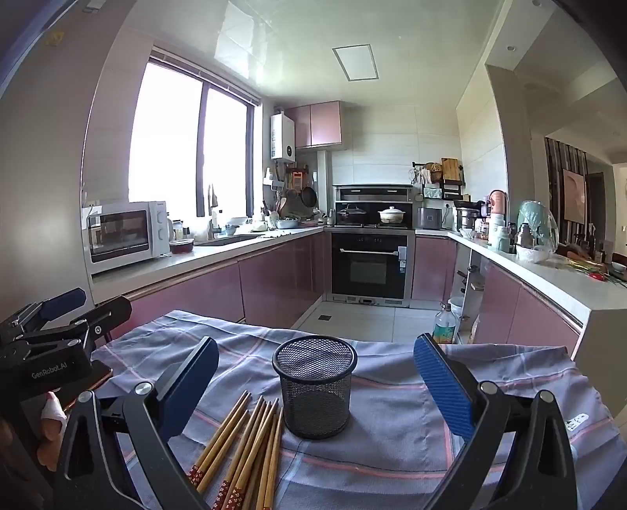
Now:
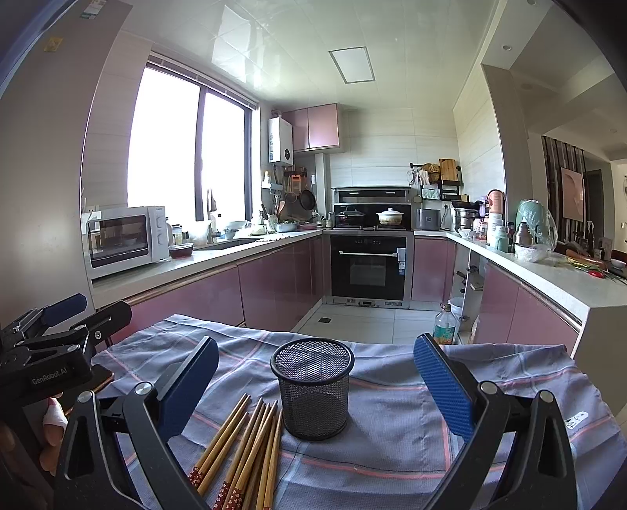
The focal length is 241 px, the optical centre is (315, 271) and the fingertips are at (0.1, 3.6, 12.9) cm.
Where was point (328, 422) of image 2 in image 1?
[330, 421]
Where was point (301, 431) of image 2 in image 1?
[303, 429]
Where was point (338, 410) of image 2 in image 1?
[339, 409]
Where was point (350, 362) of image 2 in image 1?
[353, 360]
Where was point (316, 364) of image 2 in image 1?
[318, 362]
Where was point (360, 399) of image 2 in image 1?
[361, 397]
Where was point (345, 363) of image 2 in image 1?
[347, 362]
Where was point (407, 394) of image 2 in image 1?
[409, 393]
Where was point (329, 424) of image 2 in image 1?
[331, 423]
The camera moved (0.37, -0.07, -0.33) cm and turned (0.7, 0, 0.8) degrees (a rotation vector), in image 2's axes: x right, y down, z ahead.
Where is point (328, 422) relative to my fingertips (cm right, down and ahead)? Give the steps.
Same point in image 1: (330, 421)
Lens distortion: too large to triangulate
Depth ≈ 22.8 cm
Right of the camera ≈ 1.5 cm
Down from the camera ≈ 16.5 cm
Offset = (right, down, depth) - fingertips = (1.5, 16.5, 22.8) - (0.1, 3.6, 12.9) = (1.4, 12.9, 9.9) cm
Between the fingers? no
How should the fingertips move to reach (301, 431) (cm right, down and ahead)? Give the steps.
Same point in image 1: (303, 429)
Lens distortion: too large to triangulate
Depth ≈ 23.0 cm
Right of the camera ≈ -1.5 cm
Down from the camera ≈ 18.1 cm
Offset = (right, down, depth) - fingertips = (-1.5, 18.1, 23.0) - (0.1, 3.6, 12.9) = (-1.6, 14.5, 10.1) cm
Between the fingers? no
